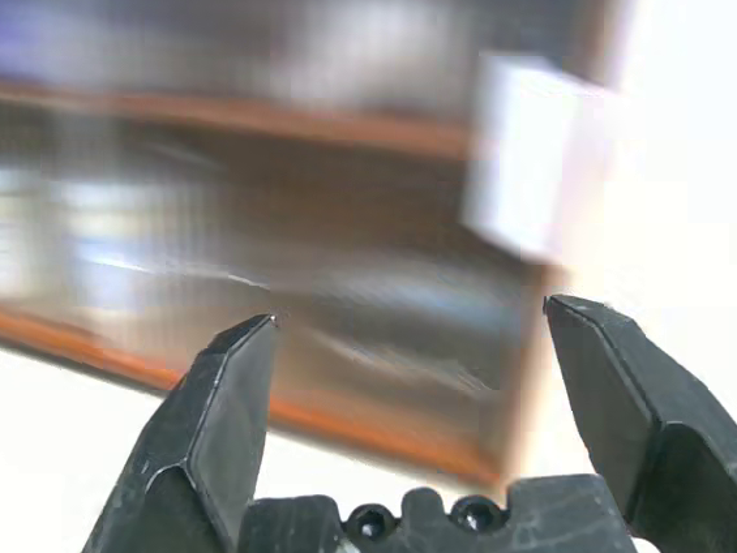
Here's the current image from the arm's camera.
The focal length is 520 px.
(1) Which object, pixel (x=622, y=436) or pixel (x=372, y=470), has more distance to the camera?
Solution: pixel (x=372, y=470)
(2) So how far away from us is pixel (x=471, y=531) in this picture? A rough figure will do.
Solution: approximately 60 millimeters
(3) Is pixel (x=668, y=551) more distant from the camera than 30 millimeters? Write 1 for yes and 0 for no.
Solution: 1
